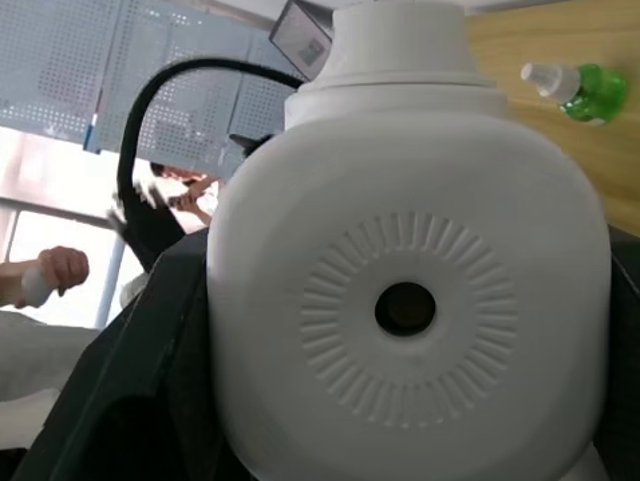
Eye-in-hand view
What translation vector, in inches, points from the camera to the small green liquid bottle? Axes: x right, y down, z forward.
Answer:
7.4, -2.5, 15.7
